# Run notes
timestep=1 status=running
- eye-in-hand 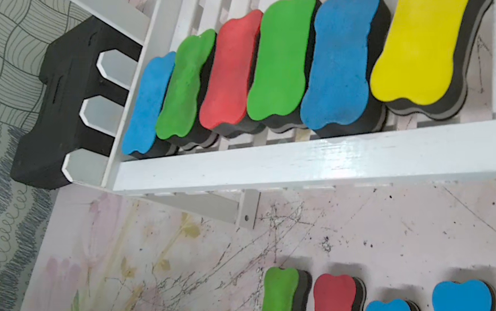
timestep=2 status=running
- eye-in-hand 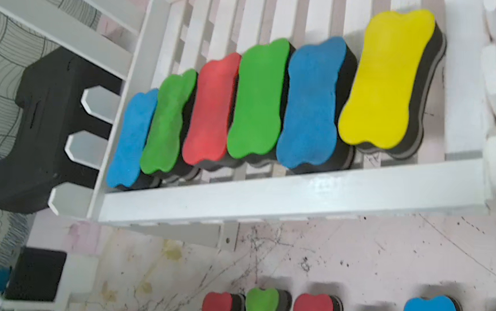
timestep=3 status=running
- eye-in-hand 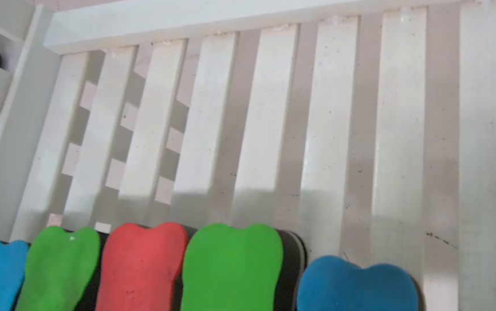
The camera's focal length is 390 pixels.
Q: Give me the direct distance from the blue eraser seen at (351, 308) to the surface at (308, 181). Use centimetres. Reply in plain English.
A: Looks like 5.4 cm.
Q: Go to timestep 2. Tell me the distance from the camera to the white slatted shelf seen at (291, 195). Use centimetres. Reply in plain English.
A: Approximately 20.8 cm.
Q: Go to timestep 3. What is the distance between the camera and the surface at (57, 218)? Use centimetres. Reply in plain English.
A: The surface at (57, 218) sits about 23.0 cm away.
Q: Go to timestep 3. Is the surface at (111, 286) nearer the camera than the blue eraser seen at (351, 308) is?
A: no
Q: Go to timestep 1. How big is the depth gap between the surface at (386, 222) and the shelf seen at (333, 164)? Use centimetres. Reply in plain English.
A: The gap is 12.1 cm.
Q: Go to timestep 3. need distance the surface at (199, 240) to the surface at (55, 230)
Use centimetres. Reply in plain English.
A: Close to 7.1 cm.
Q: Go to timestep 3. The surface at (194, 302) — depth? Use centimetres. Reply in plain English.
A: Roughly 13.9 cm from the viewpoint.
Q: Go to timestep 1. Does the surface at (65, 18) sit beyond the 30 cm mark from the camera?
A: yes
